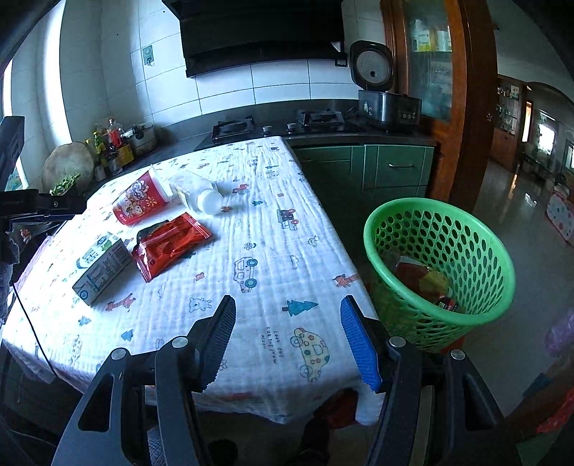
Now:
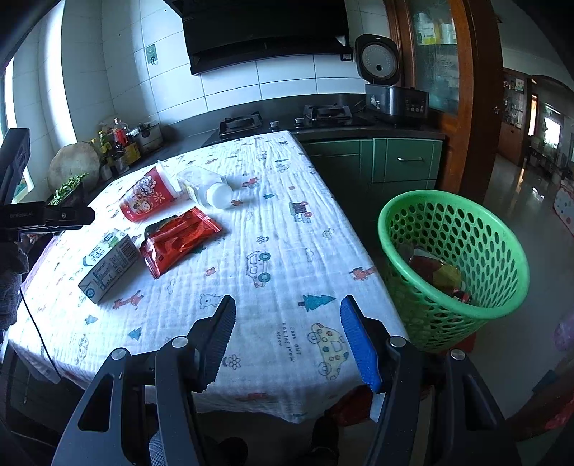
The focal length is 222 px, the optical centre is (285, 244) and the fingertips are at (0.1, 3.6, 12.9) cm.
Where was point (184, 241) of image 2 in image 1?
[175, 246]
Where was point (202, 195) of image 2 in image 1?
[193, 201]
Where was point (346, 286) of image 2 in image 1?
[329, 293]
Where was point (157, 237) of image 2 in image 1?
[149, 241]
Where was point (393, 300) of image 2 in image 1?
[375, 307]
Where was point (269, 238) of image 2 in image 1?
[256, 245]
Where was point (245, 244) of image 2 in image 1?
[233, 250]
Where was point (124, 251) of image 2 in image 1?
[117, 254]
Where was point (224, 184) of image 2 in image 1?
[214, 190]
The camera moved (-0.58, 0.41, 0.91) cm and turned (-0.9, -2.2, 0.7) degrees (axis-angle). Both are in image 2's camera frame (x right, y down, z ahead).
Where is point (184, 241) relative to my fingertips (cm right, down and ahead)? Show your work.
Same point in image 1: (175, 246)
Lens distortion: small
Corrected for the turn = (175, 246) rotated by (0.9, 2.2, -0.7) degrees = (185, 244)
Parallax in y = 244 - 241 = 3 px, too small to triangulate
Depth by eye: about 27.2 cm
Right of the camera: about -13.4 cm
Down from the camera: about -0.3 cm
Offset = (right, down, depth) - fingertips = (-13.4, -0.3, 27.2) - (0.1, 3.6, 12.9) = (-13.5, -3.9, 14.3) cm
Between the fingers? no
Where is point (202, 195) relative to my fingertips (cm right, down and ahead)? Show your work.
Same point in image 1: (193, 201)
Lens distortion: small
Corrected for the turn = (193, 201) rotated by (0.9, 2.2, -0.7) degrees = (202, 199)
Parallax in y = 199 - 195 = 4 px, too small to triangulate
Depth by eye: about 32.9 cm
Right of the camera: about -13.3 cm
Down from the camera: about -7.7 cm
Offset = (right, down, depth) - fingertips = (-13.3, -7.7, 32.9) - (0.1, 3.6, 12.9) = (-13.4, -11.3, 20.0) cm
Between the fingers? no
